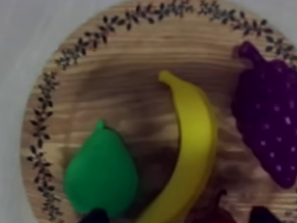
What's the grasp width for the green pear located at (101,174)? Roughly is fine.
Around 64 millimeters
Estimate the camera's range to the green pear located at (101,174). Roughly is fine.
Around 270 millimeters
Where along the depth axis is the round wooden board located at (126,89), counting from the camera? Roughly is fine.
Around 314 millimeters
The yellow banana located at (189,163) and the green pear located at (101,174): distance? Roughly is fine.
Around 75 millimeters
